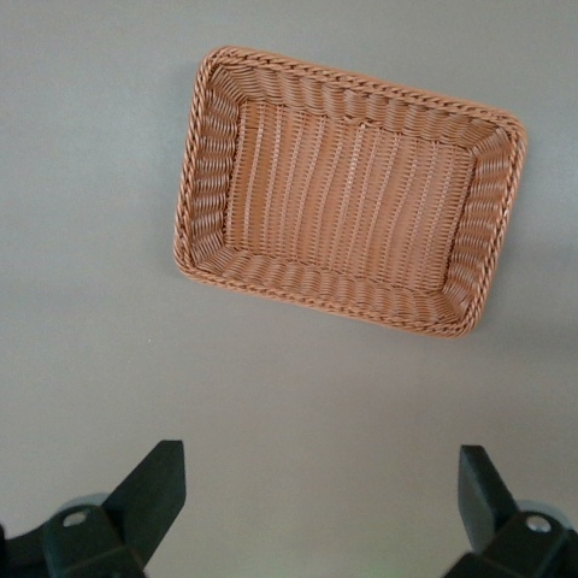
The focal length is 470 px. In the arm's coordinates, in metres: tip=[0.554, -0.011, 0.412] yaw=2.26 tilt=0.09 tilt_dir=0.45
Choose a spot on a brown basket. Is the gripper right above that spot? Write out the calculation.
Brown basket: at (343, 193)
Where the gripper would land: (350, 288)
Gap right in the picture ≈ -0.007 m
Gap up in the picture ≈ 0.109 m
Picture right, in the arm's axes = (cos(yaw), sin(yaw)) = (cos(2.26), sin(2.26)) = (-0.636, 0.772)
Picture up, in the arm's axes = (-sin(yaw), cos(yaw)) = (-0.772, -0.636)
Move = gap right × picture right + gap up × picture up = -0.007 × (-0.636, 0.772) + 0.109 × (-0.772, -0.636) = (-0.080, -0.075) m
Goal = tip + move = (0.554, -0.011) + (-0.080, -0.075) = (0.474, -0.086) m
Length of the move = √((-0.080)² + (-0.075)²) = 0.110 m
Lined up (within 0.02 m)? 0.110 ≥ 0.02, so no
